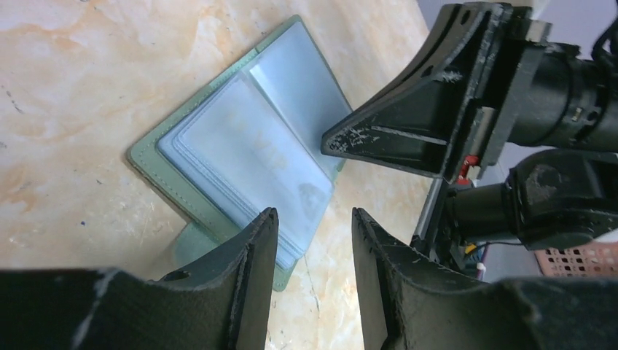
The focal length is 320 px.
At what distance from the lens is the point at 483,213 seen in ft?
1.089

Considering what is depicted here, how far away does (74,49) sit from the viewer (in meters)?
0.127

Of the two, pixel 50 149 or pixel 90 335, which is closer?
pixel 90 335

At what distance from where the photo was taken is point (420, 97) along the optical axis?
0.630 ft

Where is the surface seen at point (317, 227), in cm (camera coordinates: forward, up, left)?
(19.8, -3.3, -0.2)

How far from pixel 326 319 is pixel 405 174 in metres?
0.177

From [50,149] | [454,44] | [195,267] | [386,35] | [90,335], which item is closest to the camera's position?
[90,335]

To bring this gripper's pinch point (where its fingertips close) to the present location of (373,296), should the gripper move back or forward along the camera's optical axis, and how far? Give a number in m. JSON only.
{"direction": "back", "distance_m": 0.057}

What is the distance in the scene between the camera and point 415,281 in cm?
6.7

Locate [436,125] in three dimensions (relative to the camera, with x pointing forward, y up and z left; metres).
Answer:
(0.200, 0.032, -0.078)

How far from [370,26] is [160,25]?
24.1 centimetres

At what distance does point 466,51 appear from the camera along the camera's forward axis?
0.175 metres

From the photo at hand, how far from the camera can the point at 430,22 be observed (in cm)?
50.9

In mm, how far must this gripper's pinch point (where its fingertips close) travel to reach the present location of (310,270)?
64

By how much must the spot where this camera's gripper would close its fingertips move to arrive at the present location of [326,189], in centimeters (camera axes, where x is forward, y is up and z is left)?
(6.0, 0.9, -0.8)

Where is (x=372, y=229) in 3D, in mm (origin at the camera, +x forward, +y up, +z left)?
(113, -20, -21)

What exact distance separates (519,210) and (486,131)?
0.557 feet

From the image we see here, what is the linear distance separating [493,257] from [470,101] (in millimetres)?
383

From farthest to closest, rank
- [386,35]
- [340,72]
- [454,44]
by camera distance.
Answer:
[386,35]
[340,72]
[454,44]

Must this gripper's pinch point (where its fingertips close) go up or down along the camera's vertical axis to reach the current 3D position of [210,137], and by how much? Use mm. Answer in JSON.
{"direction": "up", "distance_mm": 38}

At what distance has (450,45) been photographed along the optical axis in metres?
0.174

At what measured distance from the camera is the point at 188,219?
0.148m

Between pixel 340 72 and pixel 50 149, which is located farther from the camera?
pixel 340 72

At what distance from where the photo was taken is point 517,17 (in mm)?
162

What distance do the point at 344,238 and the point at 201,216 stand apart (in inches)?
4.42

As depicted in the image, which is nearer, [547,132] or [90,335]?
[90,335]

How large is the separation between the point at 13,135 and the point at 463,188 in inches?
15.63
